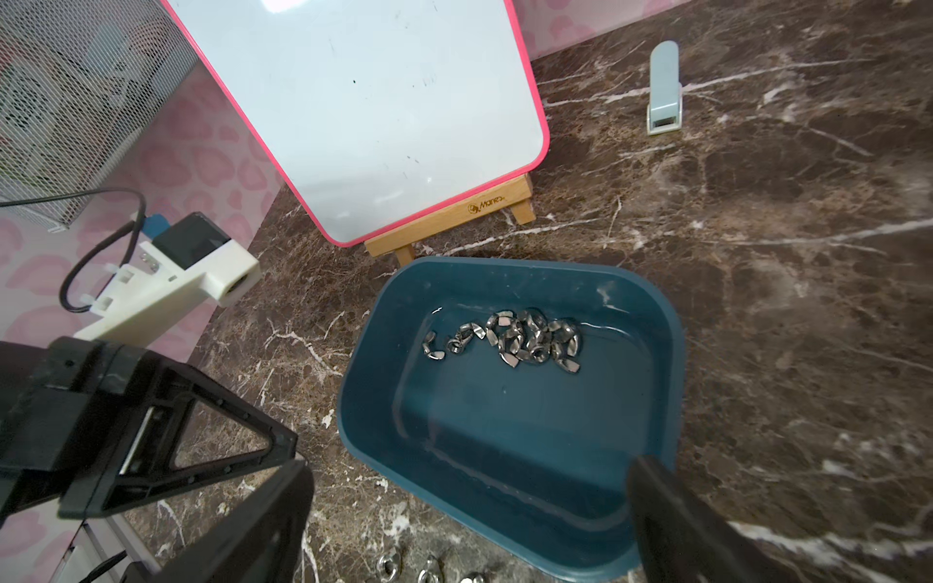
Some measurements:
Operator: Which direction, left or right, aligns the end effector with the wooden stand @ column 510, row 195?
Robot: right
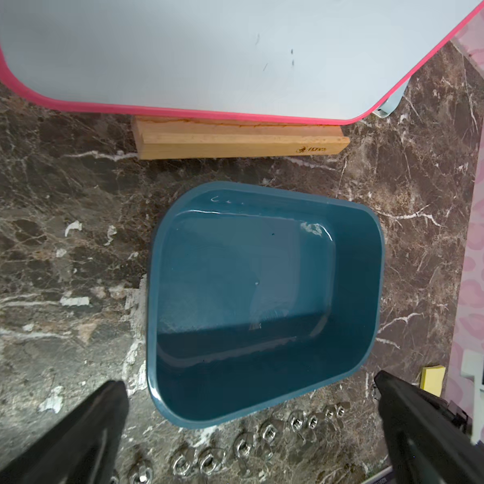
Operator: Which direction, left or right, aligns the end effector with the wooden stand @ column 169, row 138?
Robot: left
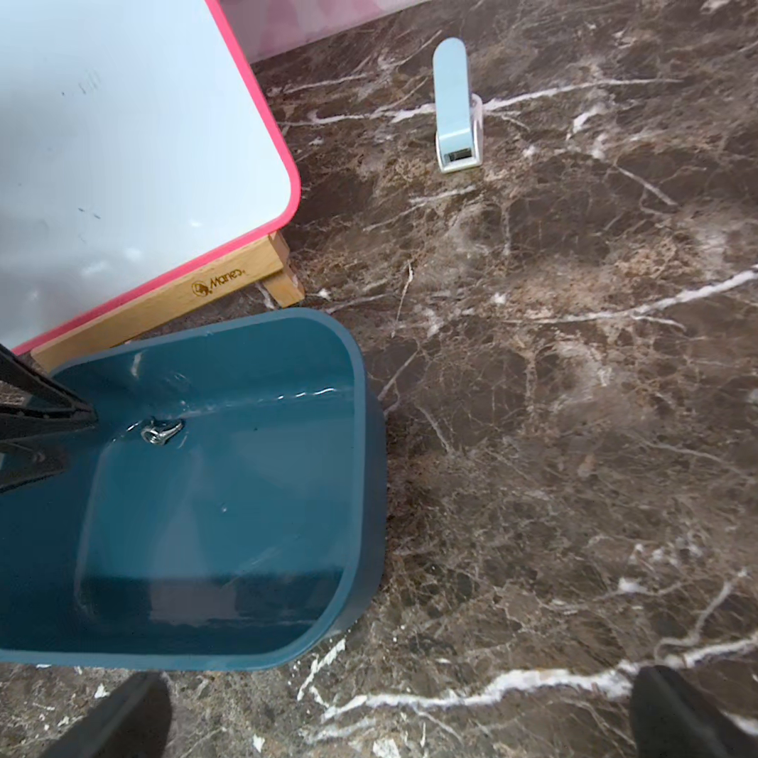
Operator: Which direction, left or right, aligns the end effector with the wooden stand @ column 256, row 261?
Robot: left
